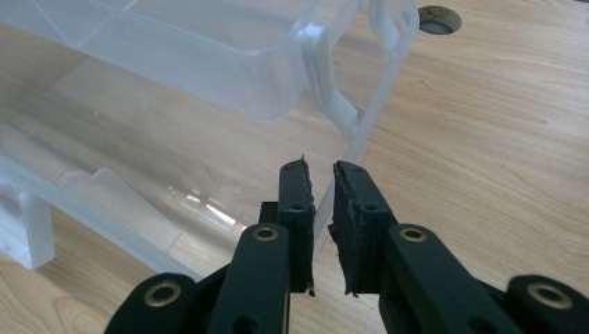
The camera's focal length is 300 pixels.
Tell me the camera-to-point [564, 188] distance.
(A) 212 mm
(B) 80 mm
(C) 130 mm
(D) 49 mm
(A)
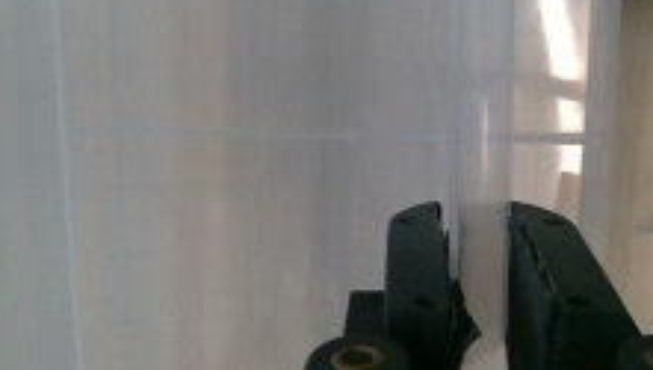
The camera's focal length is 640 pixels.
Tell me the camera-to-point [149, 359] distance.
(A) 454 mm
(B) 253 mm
(B)
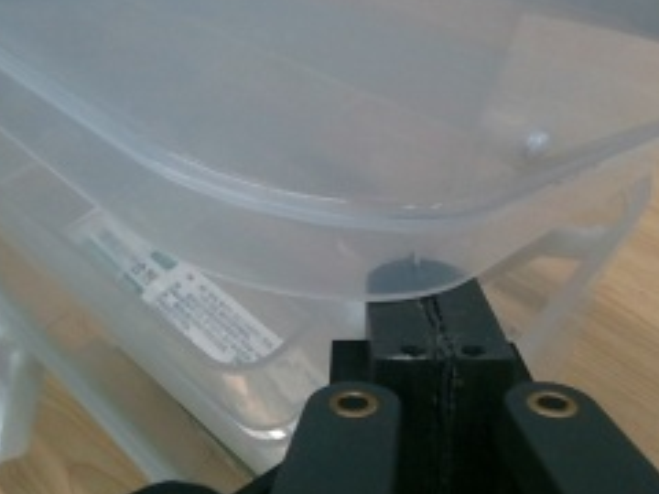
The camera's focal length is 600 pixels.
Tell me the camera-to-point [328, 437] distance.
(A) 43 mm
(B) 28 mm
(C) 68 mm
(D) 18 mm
(C)
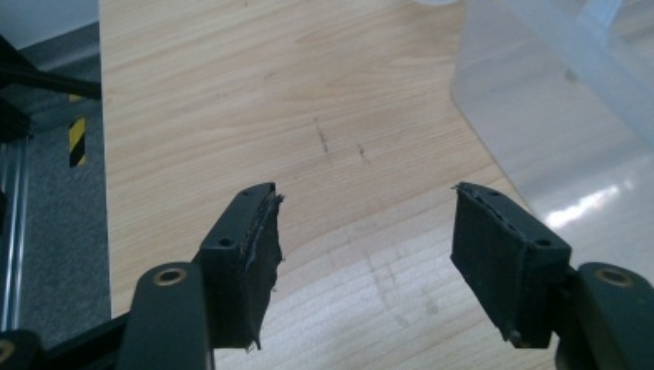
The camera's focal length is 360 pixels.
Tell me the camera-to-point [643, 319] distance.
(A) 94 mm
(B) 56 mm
(B)
